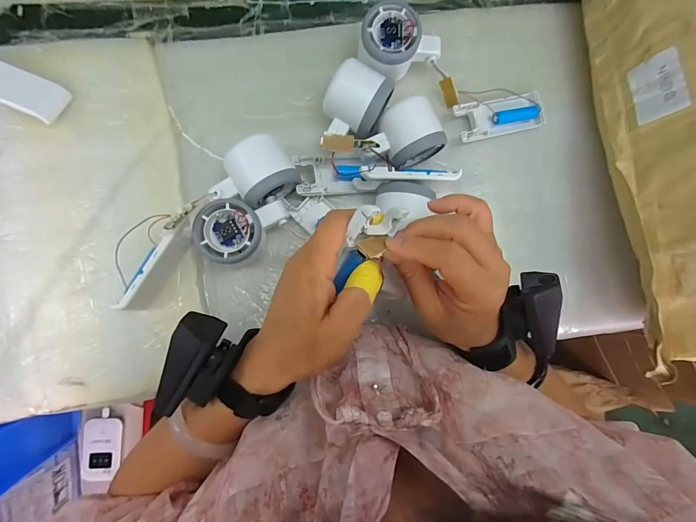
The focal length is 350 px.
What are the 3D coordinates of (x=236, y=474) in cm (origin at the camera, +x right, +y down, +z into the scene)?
(-6.8, 13.0, 21.6)

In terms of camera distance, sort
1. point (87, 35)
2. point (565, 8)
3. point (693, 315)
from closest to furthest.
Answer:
point (693, 315) < point (87, 35) < point (565, 8)

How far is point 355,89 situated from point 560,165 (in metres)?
0.248

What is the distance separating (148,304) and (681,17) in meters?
0.555

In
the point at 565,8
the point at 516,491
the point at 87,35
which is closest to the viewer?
the point at 516,491

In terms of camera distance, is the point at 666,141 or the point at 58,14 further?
the point at 58,14

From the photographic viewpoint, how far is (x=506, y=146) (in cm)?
39.8

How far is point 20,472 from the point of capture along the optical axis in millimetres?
465

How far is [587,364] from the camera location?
86.1cm

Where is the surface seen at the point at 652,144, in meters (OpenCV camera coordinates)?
(0.291, -0.111, 0.338)

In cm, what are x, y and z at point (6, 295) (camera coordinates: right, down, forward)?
(-31.6, 3.2, 32.8)

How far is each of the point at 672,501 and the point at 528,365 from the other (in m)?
0.134

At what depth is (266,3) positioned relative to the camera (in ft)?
1.268

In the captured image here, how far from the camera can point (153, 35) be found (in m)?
0.367

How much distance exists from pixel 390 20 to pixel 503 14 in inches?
6.13

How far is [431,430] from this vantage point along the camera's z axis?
242 mm

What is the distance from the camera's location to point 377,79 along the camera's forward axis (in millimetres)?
332

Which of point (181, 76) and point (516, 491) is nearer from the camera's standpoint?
point (516, 491)

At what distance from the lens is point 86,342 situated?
329mm

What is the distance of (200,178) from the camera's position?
36.5 centimetres

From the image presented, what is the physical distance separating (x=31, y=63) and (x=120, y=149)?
4.50 inches

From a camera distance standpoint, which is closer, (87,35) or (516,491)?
(516,491)

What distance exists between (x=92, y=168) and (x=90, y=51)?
0.122m
